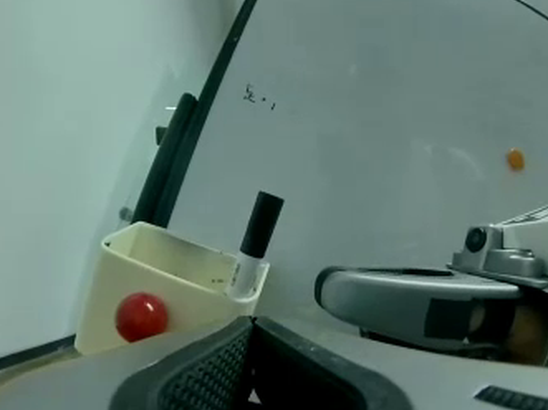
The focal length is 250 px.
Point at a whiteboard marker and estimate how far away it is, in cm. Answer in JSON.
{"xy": [259, 245], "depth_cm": 16.0}
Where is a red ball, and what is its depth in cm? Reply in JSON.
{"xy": [143, 318], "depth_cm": 13.1}
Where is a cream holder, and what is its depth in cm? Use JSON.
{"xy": [159, 275], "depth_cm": 15.3}
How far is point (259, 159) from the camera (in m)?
0.29
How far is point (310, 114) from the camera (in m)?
0.30
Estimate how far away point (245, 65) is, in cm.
32.5
